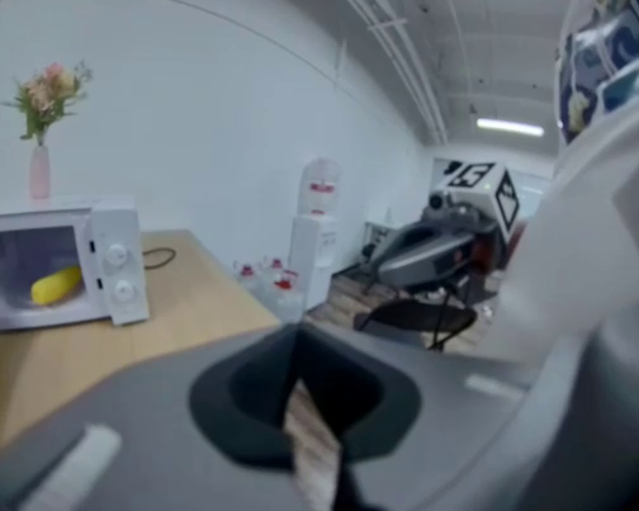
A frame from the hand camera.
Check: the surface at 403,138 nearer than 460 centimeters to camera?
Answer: yes
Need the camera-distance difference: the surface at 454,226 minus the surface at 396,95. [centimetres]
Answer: -212.0
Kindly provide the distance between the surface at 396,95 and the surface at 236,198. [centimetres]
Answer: 301.4
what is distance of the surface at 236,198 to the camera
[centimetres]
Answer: 109.9
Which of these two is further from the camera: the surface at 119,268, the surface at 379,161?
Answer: surface at 379,161
